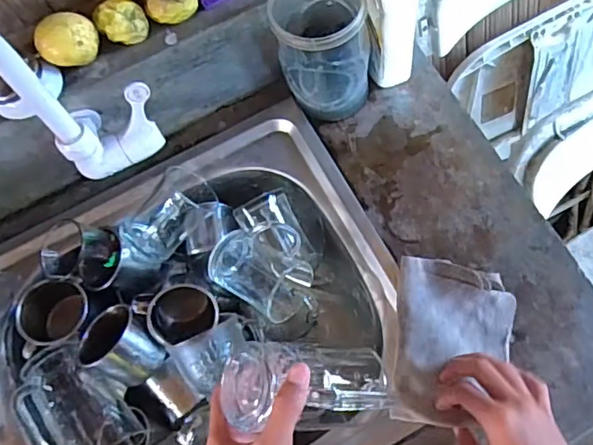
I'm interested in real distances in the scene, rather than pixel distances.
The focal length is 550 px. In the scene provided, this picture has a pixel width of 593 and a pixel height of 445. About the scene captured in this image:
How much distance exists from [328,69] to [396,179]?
14.5 centimetres

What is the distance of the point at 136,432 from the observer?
613 mm

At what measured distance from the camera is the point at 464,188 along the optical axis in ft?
1.986

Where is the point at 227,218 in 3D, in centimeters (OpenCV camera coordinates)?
(-8.1, -0.5, 67.8)

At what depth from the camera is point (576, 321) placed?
53.2 centimetres

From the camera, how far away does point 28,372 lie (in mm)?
609

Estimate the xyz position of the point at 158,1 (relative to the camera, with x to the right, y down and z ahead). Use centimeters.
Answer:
(-13.7, -22.3, 57.2)

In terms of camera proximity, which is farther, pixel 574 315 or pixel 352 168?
pixel 352 168

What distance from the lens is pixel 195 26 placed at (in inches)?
23.45

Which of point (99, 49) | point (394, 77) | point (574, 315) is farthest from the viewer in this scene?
point (394, 77)

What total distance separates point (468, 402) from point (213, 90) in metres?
0.444

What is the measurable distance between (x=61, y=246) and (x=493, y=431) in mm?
513

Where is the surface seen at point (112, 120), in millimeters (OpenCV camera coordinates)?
(-202, -113, 637)

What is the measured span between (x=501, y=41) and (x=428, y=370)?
51.2cm

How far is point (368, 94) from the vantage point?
0.664m

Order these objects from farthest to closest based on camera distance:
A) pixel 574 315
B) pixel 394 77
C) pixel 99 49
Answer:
pixel 394 77, pixel 99 49, pixel 574 315

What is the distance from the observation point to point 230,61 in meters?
0.640

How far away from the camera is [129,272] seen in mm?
643

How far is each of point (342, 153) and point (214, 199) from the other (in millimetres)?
162

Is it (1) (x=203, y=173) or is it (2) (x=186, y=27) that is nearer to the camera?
(2) (x=186, y=27)

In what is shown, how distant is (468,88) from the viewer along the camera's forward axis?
0.834 metres

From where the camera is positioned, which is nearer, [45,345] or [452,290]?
[452,290]

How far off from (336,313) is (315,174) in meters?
0.176
